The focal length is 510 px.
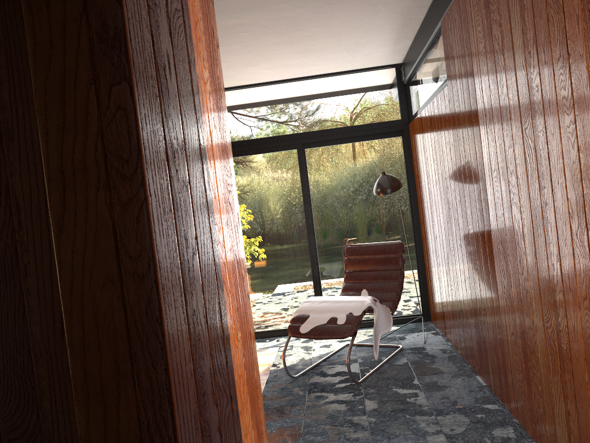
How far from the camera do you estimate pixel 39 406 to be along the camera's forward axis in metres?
1.40

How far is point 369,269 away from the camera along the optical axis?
4.59 meters

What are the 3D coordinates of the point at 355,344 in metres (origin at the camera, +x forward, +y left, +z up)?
(4.55, -0.54, -1.09)

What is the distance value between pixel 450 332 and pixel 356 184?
1729mm

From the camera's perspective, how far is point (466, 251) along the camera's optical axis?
3398mm

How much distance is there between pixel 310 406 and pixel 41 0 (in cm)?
298

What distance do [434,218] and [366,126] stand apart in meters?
1.27

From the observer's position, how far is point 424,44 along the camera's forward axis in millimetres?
3886

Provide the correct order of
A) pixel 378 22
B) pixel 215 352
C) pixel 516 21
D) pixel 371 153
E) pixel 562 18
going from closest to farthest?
1. pixel 215 352
2. pixel 562 18
3. pixel 516 21
4. pixel 378 22
5. pixel 371 153

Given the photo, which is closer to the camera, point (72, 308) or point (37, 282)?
point (72, 308)

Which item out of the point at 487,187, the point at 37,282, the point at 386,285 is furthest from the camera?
the point at 386,285

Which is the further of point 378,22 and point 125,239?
point 378,22

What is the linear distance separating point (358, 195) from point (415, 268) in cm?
93

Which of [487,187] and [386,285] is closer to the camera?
[487,187]

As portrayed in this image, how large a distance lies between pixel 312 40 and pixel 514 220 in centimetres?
234

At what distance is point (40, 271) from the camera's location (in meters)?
1.38

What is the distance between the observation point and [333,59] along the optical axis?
4647 mm

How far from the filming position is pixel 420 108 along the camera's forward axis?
446 cm

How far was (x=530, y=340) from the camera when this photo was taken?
239 cm

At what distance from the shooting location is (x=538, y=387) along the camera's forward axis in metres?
2.37

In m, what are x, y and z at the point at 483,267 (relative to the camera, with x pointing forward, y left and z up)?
(3.05, -1.12, -0.28)

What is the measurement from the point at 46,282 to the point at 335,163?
4024 millimetres

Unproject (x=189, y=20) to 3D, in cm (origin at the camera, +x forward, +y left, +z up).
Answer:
(114, 24, 45)
